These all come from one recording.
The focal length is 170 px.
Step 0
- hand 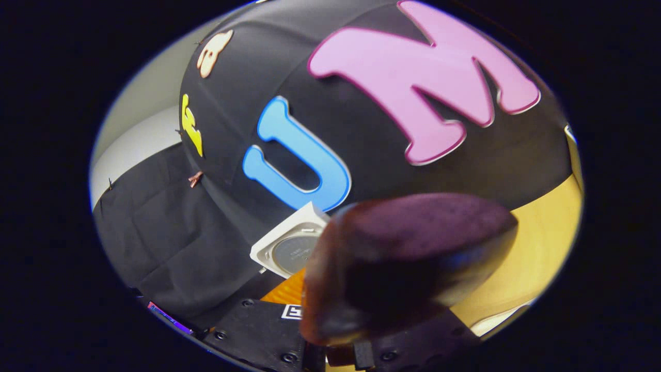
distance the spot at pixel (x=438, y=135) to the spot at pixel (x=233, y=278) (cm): 76.5
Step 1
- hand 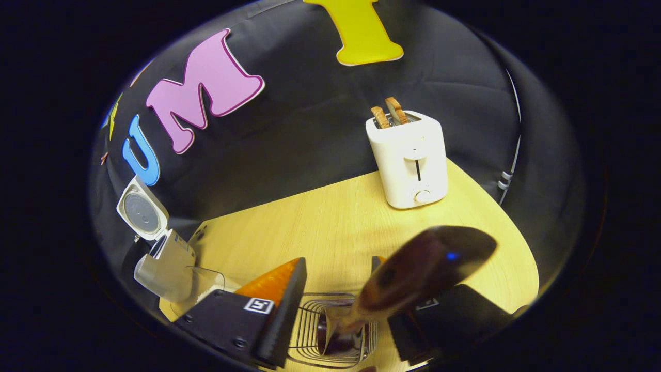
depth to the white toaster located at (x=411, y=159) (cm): 20.9
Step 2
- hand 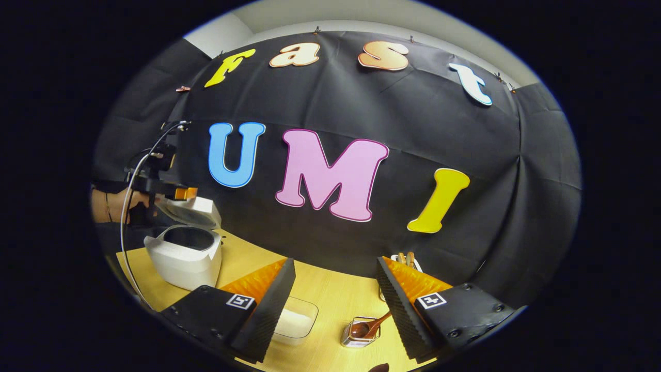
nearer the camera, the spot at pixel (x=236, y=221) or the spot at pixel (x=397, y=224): spot at pixel (x=397, y=224)
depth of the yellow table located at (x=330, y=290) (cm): 53.2
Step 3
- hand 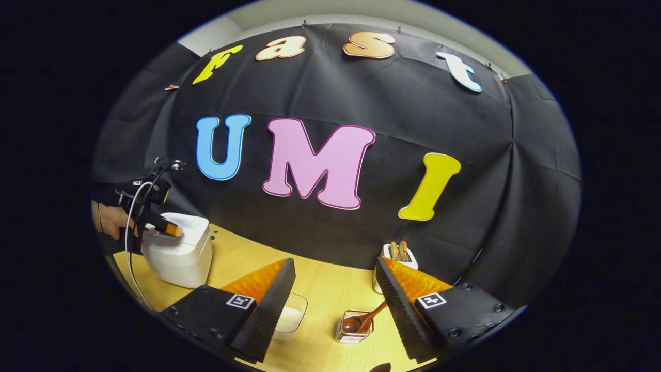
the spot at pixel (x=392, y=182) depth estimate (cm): 51.6
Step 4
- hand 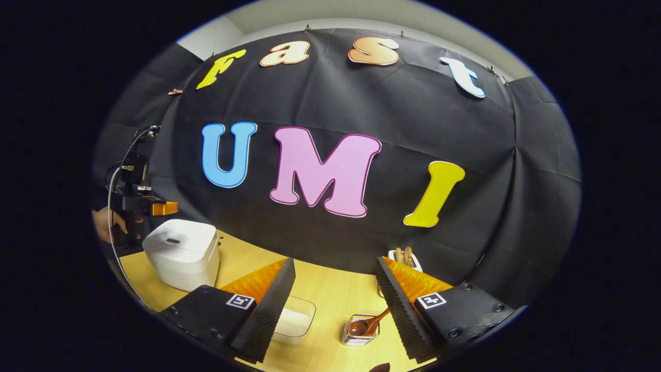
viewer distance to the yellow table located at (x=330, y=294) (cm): 49.1
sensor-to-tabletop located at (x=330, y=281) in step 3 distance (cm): 54.5
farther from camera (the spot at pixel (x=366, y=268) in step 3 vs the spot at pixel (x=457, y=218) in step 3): spot at pixel (x=366, y=268) in step 3
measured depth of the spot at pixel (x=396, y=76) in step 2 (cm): 43.4
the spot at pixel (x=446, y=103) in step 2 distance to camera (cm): 41.6
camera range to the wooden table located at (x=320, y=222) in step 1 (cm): 36.3
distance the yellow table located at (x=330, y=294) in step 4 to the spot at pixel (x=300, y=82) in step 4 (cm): 88.8
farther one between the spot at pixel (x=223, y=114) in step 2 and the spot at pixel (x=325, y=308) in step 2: spot at pixel (x=223, y=114) in step 2
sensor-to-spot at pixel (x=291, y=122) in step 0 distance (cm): 29.1
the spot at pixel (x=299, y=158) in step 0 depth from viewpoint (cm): 35.3
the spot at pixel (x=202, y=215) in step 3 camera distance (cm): 71.0
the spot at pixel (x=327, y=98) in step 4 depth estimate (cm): 48.1
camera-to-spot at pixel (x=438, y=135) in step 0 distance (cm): 21.6
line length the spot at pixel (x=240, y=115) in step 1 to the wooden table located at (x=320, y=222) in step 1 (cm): 33.4
